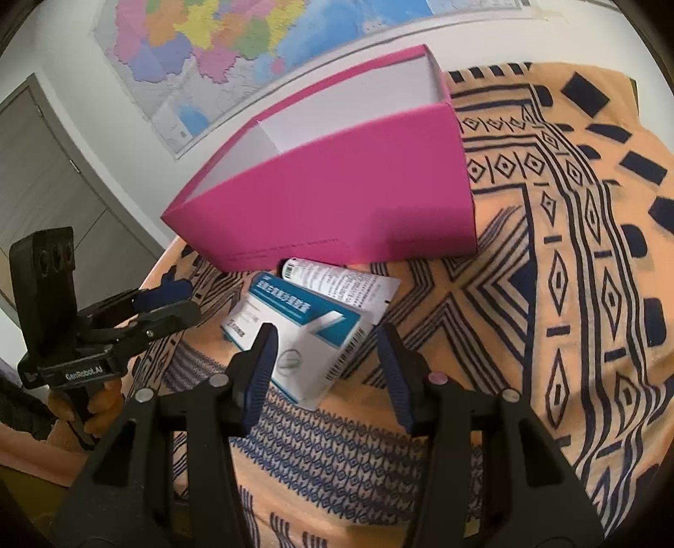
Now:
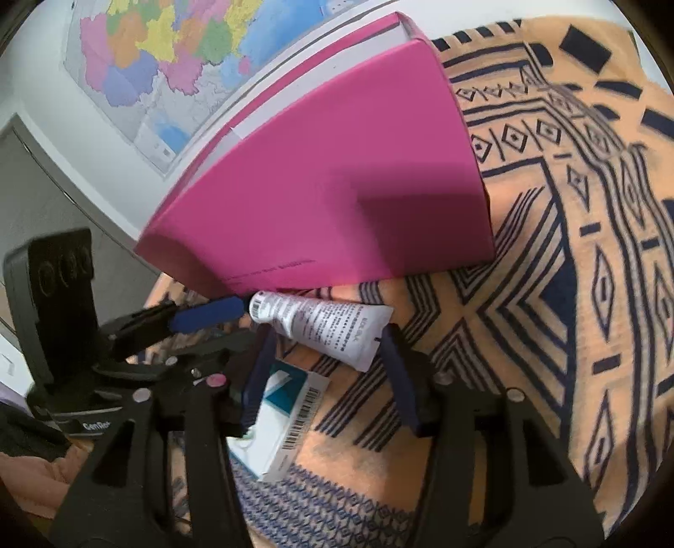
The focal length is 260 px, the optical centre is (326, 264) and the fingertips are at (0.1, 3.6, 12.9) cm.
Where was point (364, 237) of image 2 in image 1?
[377, 233]
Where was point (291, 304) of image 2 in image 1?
[320, 269]
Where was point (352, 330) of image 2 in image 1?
[368, 293]
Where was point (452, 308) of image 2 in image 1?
[443, 284]
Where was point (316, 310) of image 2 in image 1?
[341, 275]
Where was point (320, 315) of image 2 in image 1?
[344, 280]
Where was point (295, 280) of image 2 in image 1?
[319, 256]
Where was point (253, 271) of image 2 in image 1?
[282, 246]
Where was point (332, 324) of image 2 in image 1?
[353, 286]
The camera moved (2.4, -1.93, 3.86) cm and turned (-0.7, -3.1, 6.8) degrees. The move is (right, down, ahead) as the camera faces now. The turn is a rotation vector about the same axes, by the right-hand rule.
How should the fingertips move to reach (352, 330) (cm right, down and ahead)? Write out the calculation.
Same point in image 1: (368, 293)
Lens distortion: small
Without the rotation = (368, 293) rotated by (0.7, 3.1, -6.8) degrees = (385, 284)
Shift in y = 284 - 330 = -46 px
Pixels from centre = 284 - 264 = 20 px
Depth = (focal length * move down - pixels from centre * move ahead) / shift = (260 * (-1.93) - 20 * 3.86) / (-46) = (-501.8 - 77.2) / (-46) = -579 / (-46) = 12.6 cm
Right of the camera = (x - centre x) * depth / focal length = (352 - 326) * 12.6 / 260 = 1.3 cm
Down from the camera = (y - centre y) * depth / focal length = (330 - 264) * 12.6 / 260 = 3.2 cm
Offset = (right, down, depth) - fingertips = (1.3, 3.2, 12.6) - (0.1, 3.6, 12.9) = (1.2, -0.4, -0.3) cm
Between the fingers? yes
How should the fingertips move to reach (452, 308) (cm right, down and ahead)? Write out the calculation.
Same point in image 1: (443, 284)
Lens distortion: too large to triangulate
Estimated depth: about 11.1 cm
Right of the camera: about 5.9 cm
Down from the camera: about 2.1 cm
Offset = (right, down, depth) - fingertips = (5.9, 2.1, 11.1) - (0.1, 3.6, 12.9) = (5.8, -1.5, -1.8) cm
Between the fingers? no
